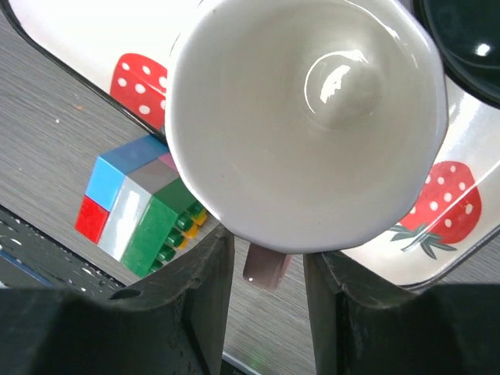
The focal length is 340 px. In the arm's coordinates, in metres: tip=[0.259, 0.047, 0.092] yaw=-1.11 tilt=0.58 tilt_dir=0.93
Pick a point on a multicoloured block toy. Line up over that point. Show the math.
Multicoloured block toy: pixel (141, 218)
Where the gripper would land: (267, 232)
Gap right in the image ≈ -0.086 m
Gap up in the image ≈ -0.016 m, after correcting for the viewing angle (in raw pixels, the point is above the landing spot)
Image right, in the arm's axes = (cos(yaw), sin(yaw)) = (cos(-1.11), sin(-1.11)) = (0.445, -0.896)
Image up, in the arm's axes = (-sin(yaw), cos(yaw)) = (0.896, 0.445)
Move = gap right · image right + gap up · image up = -0.086 · (0.445, -0.896) + (-0.016) · (0.896, 0.445) = (-0.053, 0.070) m
Goal = tip + move = (0.259, 0.047) + (-0.053, 0.070) = (0.206, 0.117) m
Length of the move = √((-0.053)² + 0.070²) = 0.088 m
Already lined up (within 0.02 m)? 0.088 ≥ 0.02, so no
